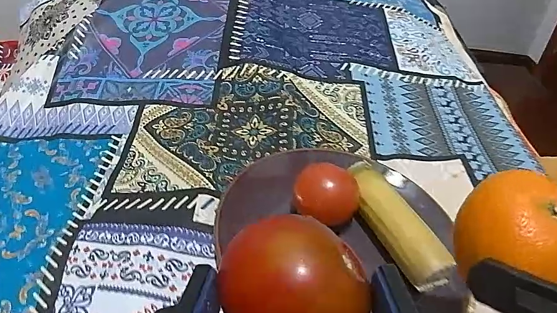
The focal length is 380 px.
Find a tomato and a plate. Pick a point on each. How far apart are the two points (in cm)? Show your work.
Tomato: pixel (291, 285), depth ≈ 9.9 cm
Plate: pixel (260, 192), depth ≈ 28.9 cm
Difference in the image plane ≈ 3.2 cm
Depth difference = 28.9 − 9.9 = 19.0 cm
Distance = √(difference in the image plane² + depth difference²) = √(3.2² + 19.0²) = 19.3 cm
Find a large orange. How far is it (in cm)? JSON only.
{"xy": [519, 220], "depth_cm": 12.8}
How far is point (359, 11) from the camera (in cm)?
51.1
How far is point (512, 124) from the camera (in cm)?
40.1
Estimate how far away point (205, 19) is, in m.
0.44
